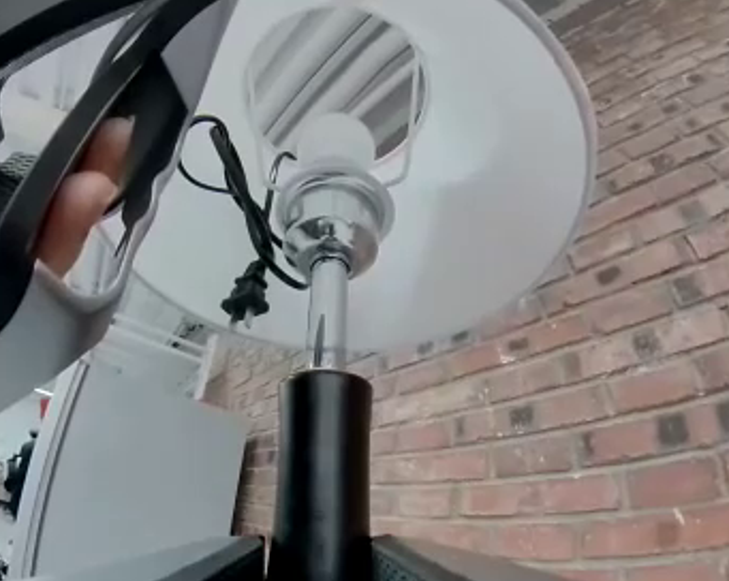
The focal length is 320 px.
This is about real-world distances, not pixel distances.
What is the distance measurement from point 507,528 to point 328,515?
429 millimetres

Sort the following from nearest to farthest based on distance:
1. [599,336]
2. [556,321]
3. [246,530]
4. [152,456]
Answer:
[599,336], [556,321], [152,456], [246,530]

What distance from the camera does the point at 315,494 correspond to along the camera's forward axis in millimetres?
81

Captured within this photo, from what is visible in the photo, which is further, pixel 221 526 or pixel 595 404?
pixel 221 526

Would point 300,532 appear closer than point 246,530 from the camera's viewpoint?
Yes

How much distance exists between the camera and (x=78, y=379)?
57.5cm

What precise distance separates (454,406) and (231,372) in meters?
1.137

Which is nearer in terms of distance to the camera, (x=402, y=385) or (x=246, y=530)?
(x=402, y=385)

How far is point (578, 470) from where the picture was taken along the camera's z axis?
0.342 m

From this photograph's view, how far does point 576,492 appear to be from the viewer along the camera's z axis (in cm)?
32.8

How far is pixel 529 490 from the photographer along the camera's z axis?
368 millimetres

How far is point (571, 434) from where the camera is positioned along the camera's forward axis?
37.5 cm

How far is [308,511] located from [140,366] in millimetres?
1703

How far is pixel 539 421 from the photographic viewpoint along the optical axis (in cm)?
41.4

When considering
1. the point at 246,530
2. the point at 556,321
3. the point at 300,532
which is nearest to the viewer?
the point at 300,532

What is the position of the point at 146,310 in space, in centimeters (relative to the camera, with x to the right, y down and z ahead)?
(-171.3, 8.5, 223.1)

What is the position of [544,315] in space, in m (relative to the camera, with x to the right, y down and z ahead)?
(0.289, 0.029, 0.501)

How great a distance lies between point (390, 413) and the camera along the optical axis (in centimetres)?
61.2

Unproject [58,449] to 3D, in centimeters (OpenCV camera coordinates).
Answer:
(-68.7, 31.8, 47.0)

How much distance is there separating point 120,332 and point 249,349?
58.8 cm

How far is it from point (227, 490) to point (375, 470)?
48.1 cm

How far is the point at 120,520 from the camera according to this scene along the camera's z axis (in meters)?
0.488

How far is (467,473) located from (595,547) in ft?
0.696
